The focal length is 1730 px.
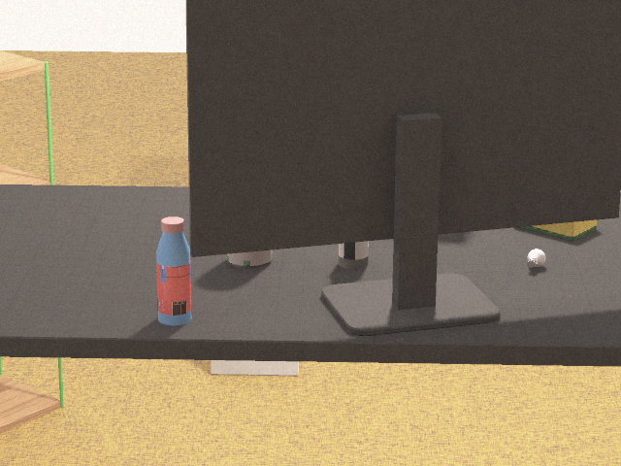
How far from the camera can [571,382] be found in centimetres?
406.6

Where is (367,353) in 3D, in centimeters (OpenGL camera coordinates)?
(7.5, -16.1, -230.4)

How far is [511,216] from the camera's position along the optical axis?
2409 mm

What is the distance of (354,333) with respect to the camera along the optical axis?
91.34 inches

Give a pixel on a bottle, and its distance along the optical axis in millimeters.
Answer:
[174,274], 2323 millimeters

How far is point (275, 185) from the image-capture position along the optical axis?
2296 mm

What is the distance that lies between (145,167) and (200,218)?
10.943 ft

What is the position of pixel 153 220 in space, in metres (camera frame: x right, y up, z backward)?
(-0.248, 0.019, -2.744)

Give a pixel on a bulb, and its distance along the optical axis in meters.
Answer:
(536,258), 2.546 meters

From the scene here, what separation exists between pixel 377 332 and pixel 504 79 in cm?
38.1

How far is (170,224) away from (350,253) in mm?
343

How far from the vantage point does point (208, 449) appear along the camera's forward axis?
3.73 meters

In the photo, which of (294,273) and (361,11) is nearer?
(361,11)

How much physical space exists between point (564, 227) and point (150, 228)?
641 millimetres

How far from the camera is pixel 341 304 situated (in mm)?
2397

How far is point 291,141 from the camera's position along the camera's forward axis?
228.1 centimetres

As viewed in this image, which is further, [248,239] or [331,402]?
[331,402]

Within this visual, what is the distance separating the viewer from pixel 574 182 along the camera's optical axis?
2418 millimetres

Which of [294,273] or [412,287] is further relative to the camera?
[294,273]
